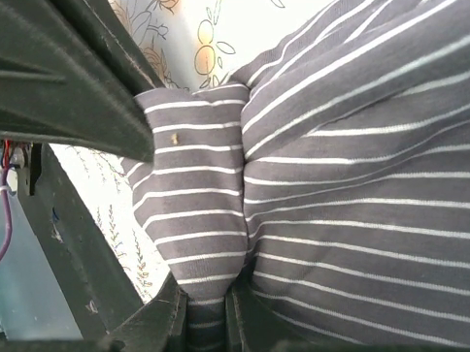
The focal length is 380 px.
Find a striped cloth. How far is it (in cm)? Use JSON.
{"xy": [352, 164], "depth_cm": 9.1}
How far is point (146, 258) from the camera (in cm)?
21.6
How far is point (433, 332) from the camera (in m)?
0.10
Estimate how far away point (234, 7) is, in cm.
13.3
